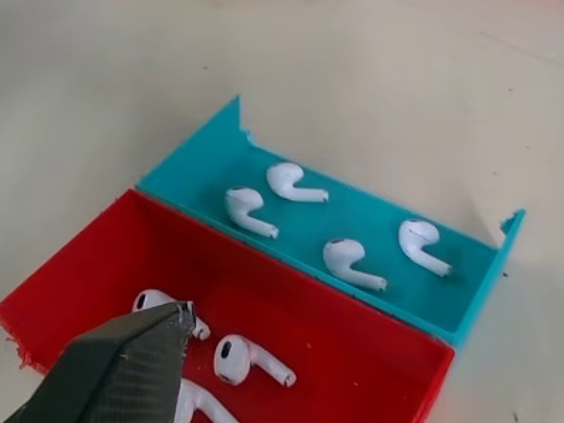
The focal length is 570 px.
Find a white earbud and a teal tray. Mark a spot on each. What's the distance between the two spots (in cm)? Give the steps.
White earbud: pixel (242, 200), depth ~ 25.9 cm
Teal tray: pixel (219, 158), depth ~ 27.1 cm
Difference in the image plane ~ 2.6 cm
Depth difference = 27.1 - 25.9 = 1.2 cm
Distance = sqrt(difference in the image plane**2 + depth difference**2) = sqrt(2.6**2 + 1.2**2) = 2.9 cm
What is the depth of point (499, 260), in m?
0.242
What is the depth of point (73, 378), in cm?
7.0
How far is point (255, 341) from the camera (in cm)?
23.3
